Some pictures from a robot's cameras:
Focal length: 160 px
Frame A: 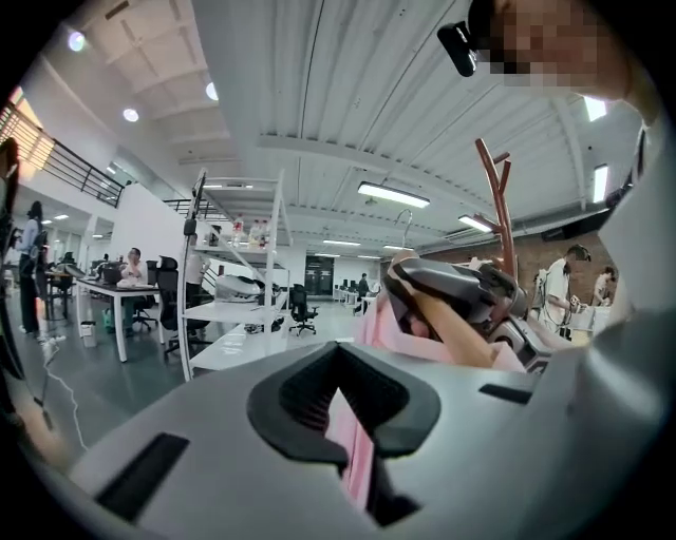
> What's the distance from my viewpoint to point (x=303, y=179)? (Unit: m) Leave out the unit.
2.52
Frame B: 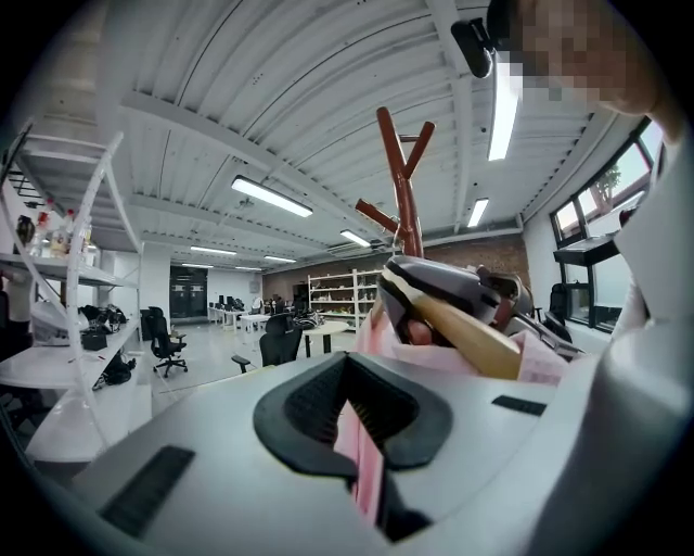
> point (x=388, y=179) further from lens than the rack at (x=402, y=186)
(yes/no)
yes
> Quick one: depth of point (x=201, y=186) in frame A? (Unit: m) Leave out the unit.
0.82
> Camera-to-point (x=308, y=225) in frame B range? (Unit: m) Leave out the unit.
3.82
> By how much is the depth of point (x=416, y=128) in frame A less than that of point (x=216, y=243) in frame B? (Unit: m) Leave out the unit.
2.71
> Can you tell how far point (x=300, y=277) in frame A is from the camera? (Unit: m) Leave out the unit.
5.32
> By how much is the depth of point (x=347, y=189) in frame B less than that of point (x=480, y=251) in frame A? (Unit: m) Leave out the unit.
1.56
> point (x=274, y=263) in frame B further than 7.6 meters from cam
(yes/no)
no
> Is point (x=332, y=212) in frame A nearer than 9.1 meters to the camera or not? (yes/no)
yes
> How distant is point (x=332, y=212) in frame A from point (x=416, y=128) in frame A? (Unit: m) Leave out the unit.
2.68
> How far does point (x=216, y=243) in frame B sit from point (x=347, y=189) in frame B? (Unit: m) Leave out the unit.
4.16
